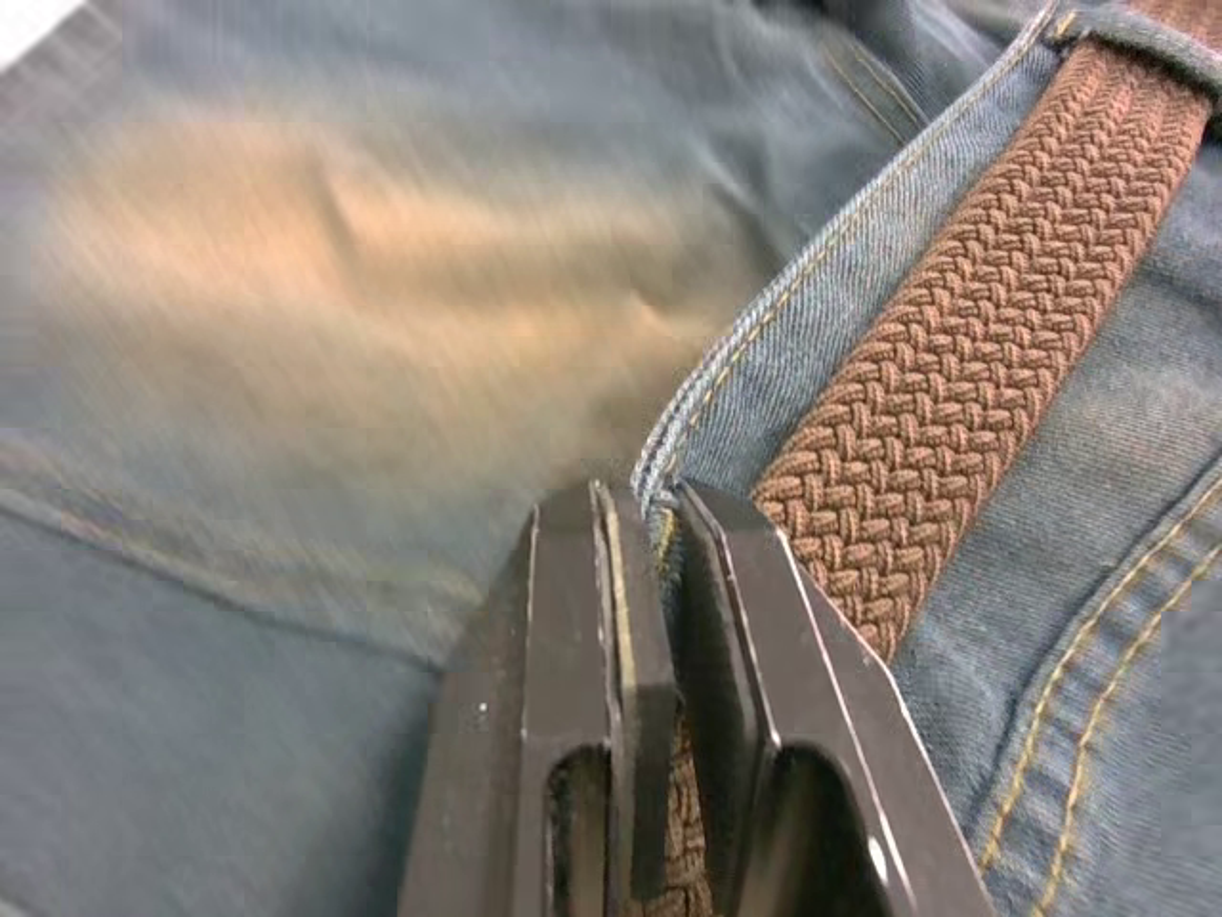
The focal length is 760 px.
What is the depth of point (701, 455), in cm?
9.9
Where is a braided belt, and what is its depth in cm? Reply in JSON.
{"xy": [955, 404], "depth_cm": 10.5}
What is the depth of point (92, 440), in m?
0.097
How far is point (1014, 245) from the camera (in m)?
0.122
